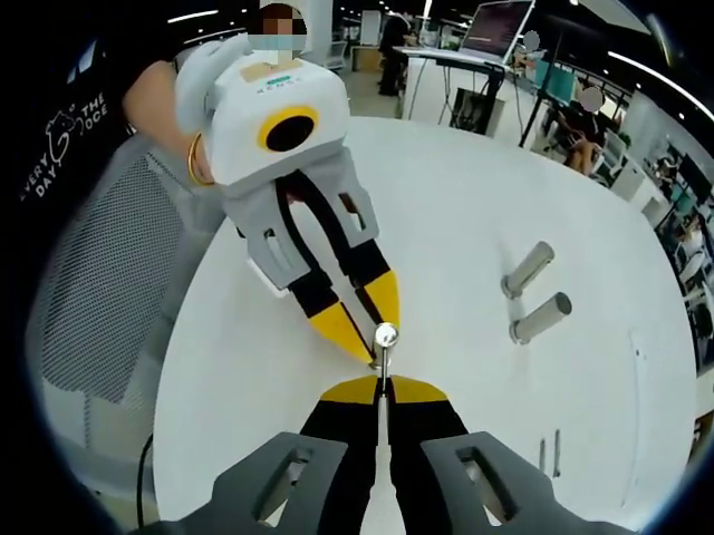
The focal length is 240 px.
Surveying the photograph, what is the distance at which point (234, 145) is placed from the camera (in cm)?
6.4

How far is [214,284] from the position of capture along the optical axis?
0.648ft

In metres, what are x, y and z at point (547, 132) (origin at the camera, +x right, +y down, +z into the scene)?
(1.663, -1.333, 1.481)

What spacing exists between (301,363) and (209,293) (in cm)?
12.0

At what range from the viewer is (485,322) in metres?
0.190

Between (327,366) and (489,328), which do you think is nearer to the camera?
(327,366)

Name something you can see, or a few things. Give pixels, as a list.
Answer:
- thin cotter pin [382, 361]

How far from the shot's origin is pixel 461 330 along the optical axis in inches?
7.31

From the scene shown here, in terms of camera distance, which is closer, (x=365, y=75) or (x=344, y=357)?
(x=344, y=357)

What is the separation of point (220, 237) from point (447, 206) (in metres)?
0.272

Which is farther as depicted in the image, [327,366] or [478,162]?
[478,162]

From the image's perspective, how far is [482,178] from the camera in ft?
1.025

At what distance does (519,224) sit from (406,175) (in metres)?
0.165

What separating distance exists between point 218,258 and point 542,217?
427 mm

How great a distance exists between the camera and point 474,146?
14.86 inches

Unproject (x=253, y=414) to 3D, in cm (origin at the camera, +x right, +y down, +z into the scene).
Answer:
(-9.0, 10.8, 14.0)

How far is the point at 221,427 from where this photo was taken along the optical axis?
0.421ft

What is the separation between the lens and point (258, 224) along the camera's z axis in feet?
0.362
